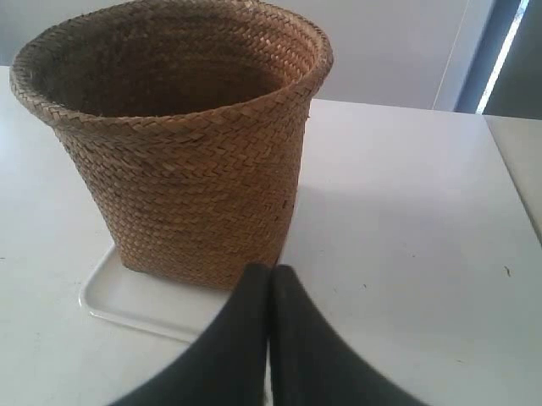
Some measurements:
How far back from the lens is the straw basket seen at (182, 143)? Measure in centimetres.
~28.7 cm

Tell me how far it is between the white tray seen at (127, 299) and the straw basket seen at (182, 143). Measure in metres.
~0.241 m

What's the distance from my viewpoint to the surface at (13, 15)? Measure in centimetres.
~117.6 cm

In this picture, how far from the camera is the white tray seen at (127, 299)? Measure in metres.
~0.451 m

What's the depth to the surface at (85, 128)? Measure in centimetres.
~27.4 cm

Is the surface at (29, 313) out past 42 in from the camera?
nope

